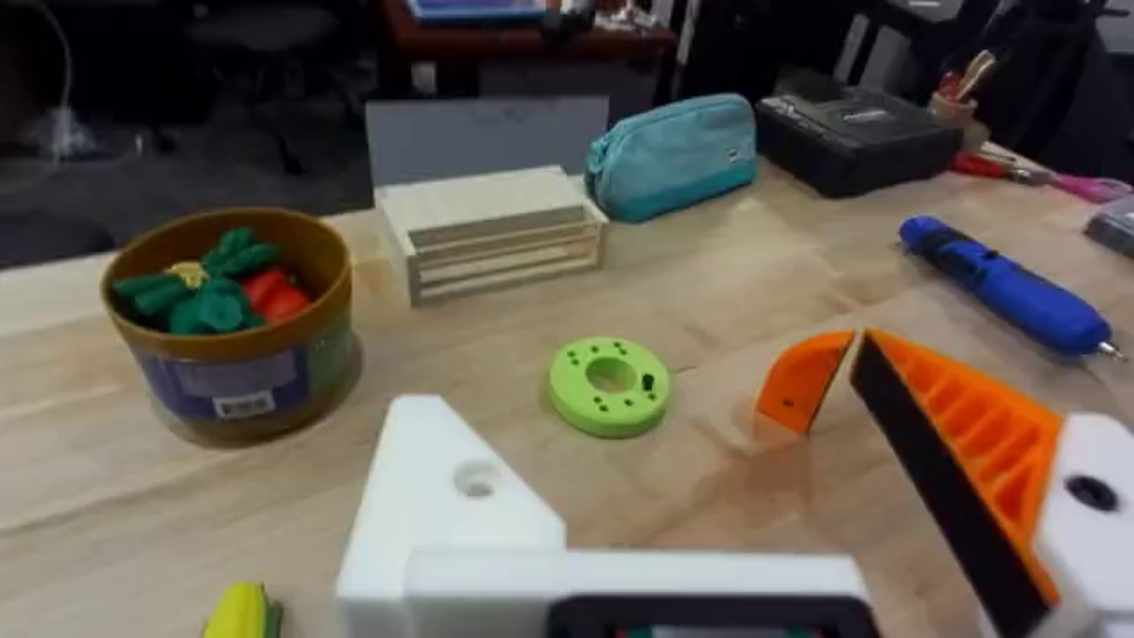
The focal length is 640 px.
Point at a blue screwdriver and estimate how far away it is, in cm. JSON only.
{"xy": [1001, 286], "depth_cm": 59.4}
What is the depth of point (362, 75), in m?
3.092
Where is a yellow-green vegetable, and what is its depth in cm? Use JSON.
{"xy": [240, 610], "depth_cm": 30.9}
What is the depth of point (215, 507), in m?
0.380
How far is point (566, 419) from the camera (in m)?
0.453
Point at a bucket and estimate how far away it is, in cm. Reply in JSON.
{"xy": [233, 319], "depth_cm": 37.2}
